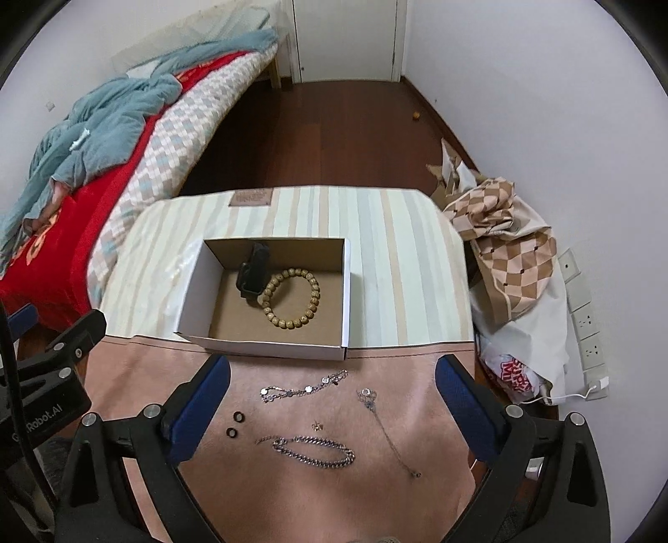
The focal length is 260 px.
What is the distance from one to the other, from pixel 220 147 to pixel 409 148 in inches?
42.06

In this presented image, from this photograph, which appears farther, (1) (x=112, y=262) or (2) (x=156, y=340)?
(1) (x=112, y=262)

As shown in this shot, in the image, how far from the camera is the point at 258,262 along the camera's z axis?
27.4 centimetres

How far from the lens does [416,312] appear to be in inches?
12.12

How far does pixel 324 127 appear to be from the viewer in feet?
4.251

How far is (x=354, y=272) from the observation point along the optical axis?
0.336 m

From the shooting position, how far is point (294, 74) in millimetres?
1642

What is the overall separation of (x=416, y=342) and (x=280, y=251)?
0.639 ft

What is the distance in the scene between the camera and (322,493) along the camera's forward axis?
0.214 m

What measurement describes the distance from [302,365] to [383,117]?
1608mm

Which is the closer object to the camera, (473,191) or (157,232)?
(157,232)

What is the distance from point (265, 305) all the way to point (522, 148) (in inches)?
38.75

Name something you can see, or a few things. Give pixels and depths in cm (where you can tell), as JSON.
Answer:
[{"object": "wooden bead bracelet", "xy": [292, 299]}, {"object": "tiny earring", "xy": [317, 426], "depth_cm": 25.1}, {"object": "fine necklace", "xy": [369, 404]}, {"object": "pink cloth", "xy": [326, 493], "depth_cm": 21.4}, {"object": "open cardboard box", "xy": [347, 293], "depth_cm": 24.9}, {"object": "thin silver bracelet", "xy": [307, 389]}]

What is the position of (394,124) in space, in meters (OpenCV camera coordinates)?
(0.378, -0.967, 1.312)

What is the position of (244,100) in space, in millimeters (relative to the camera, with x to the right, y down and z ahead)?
(-693, -1460, 1582)

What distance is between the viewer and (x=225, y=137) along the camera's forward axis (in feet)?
4.280

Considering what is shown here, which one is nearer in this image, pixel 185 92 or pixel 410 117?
pixel 185 92

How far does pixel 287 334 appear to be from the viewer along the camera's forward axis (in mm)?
300
